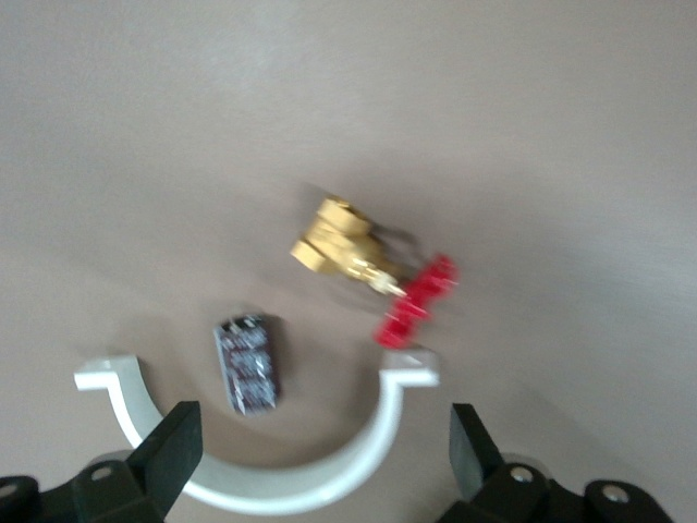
(1) After mirroring the image top-to-bottom, which would appear higher, the white curved clip @ column 273, row 494 or the red handle @ column 406, row 313?
Solution: the white curved clip
(2) To shift a zoomed-in viewing window from the red handle @ column 406, row 313 over to the small dark capacitor @ column 247, row 363, would the window move right or left?
Solution: left
(3) If you stuck a marker halfway between the white curved clip @ column 273, row 494 and the red handle @ column 406, row 313, which side of the marker would the red handle @ column 406, row 313 be on, left or right?
Solution: right
